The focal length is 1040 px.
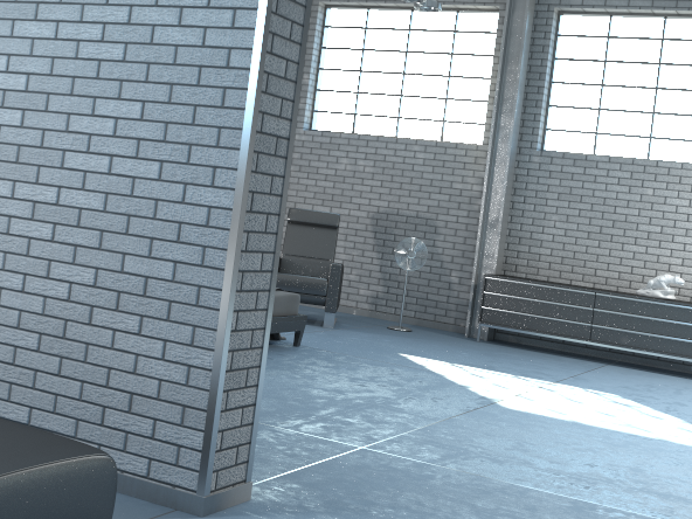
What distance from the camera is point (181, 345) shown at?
3.77 metres

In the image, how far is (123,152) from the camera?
3902 mm

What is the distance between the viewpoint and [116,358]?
3.90m

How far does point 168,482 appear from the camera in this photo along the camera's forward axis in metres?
3.78

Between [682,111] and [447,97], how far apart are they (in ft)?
8.25

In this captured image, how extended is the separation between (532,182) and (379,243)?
6.08 ft

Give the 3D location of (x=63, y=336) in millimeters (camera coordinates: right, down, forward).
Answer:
(-1083, 292, 4014)

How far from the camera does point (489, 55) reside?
11.1 m

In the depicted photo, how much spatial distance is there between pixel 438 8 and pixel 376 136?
2.28m

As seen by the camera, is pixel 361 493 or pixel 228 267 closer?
pixel 228 267

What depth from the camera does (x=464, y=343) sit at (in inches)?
400

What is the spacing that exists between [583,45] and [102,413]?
8.05 m

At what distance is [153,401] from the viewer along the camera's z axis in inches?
150

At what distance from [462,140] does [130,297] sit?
780 centimetres

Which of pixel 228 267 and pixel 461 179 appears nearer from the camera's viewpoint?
pixel 228 267

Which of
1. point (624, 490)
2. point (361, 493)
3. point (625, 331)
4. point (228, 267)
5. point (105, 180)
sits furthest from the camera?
point (625, 331)

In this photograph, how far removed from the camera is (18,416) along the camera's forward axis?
411cm

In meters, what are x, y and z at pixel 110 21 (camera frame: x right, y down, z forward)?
(-0.90, -0.91, 3.94)

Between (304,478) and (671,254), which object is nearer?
(304,478)

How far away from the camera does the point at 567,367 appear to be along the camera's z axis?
30.3ft

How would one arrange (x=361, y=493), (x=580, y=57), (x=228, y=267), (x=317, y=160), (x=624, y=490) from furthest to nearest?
(x=317, y=160), (x=580, y=57), (x=624, y=490), (x=361, y=493), (x=228, y=267)

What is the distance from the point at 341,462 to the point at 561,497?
986mm

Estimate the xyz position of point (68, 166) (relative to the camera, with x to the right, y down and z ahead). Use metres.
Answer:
(-1.08, -0.36, 4.02)
